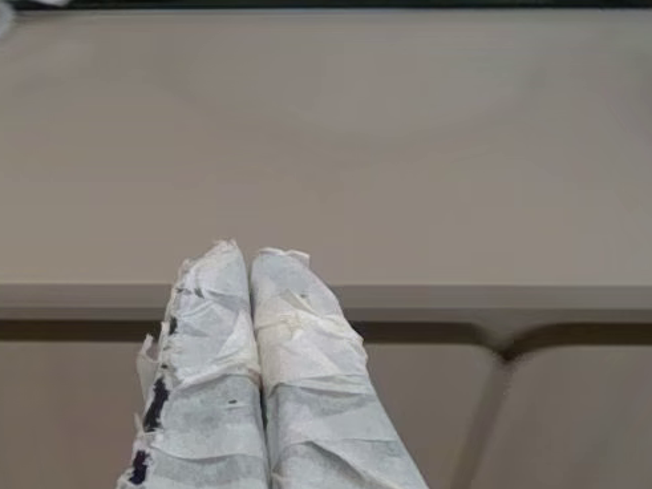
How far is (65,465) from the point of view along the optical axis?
1.512ft

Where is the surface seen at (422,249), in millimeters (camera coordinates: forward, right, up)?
(427, 44, -3)

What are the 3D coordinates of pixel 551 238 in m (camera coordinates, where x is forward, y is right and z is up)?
(0.443, 0.105, 0.002)

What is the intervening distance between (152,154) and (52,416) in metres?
0.149

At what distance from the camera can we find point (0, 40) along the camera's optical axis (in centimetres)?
54.6

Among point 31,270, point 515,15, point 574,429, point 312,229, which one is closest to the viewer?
point 31,270

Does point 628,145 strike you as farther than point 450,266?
Yes

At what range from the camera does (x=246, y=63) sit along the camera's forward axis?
0.544m

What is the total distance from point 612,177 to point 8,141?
0.320 m

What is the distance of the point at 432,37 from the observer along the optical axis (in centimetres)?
58.6

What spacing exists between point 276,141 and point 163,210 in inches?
3.35

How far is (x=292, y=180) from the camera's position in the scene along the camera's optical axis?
18.04 inches

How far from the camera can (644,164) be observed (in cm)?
49.7

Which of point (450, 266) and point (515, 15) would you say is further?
point (515, 15)

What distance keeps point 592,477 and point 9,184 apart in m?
0.359

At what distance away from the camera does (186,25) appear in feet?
1.882

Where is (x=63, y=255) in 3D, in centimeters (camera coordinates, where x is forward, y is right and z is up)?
(39.8, -12.4, -0.5)

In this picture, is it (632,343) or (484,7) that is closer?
(632,343)

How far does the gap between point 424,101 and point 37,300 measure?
25.6 centimetres

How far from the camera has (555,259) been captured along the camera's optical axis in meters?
0.431

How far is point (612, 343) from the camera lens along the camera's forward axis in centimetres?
44.3

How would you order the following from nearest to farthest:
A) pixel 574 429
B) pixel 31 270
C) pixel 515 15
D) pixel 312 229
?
pixel 31 270 < pixel 312 229 < pixel 574 429 < pixel 515 15

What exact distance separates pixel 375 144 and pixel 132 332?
173mm
